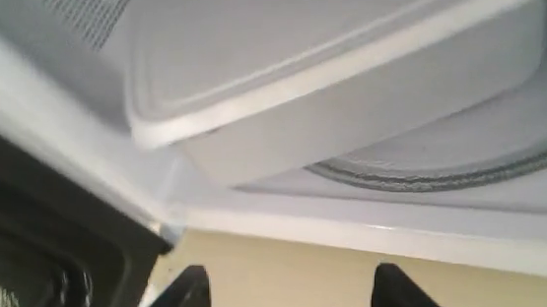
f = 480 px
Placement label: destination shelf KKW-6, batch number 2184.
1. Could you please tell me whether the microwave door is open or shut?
Open
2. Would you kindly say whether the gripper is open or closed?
Open
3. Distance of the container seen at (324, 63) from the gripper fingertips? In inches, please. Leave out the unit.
3.9
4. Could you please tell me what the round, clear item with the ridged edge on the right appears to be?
A glass turntable plate
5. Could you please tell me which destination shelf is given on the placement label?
The destination shelf is KKW-6.
